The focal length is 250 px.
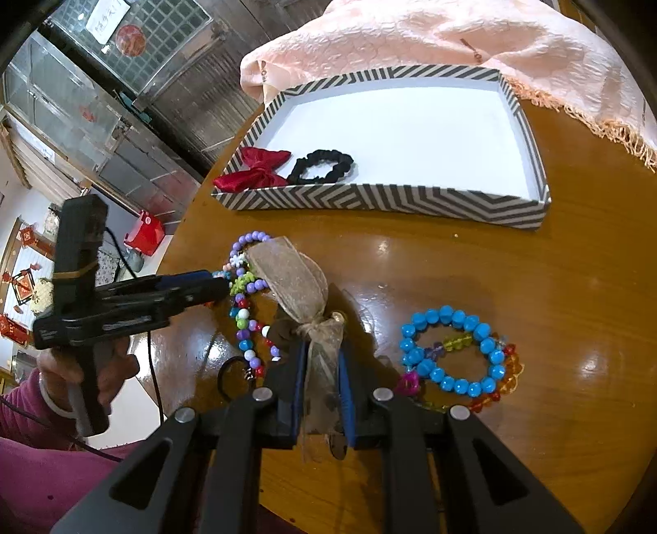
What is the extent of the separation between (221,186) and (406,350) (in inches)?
9.22

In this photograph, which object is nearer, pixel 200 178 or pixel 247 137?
pixel 247 137

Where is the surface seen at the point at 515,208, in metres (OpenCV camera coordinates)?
(0.133, -0.049, 0.125)

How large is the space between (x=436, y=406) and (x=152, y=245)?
277.7 centimetres

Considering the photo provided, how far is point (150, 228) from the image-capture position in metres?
2.13

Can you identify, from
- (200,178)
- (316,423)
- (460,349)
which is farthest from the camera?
(200,178)

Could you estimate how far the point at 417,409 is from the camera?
0.07m

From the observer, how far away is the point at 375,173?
0.22 m

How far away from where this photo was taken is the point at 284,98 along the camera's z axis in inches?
12.96

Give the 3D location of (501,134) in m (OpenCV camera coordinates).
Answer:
(0.187, -0.148, 0.171)

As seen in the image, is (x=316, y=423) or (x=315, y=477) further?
(x=315, y=477)

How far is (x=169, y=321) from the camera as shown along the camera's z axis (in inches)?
5.83

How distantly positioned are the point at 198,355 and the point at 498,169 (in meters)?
0.34

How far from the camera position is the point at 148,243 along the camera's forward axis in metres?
2.15

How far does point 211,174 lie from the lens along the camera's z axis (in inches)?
15.36

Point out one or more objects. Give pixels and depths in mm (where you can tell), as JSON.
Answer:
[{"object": "mixed-colour bead string", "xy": [244, 329]}, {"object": "blue bead bracelet", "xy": [452, 349]}, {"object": "brown leopard-print bow", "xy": [292, 275], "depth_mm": 135}, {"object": "black hair tie", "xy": [230, 378]}]

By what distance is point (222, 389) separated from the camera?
0.20 metres

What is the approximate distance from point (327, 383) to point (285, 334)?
42 millimetres
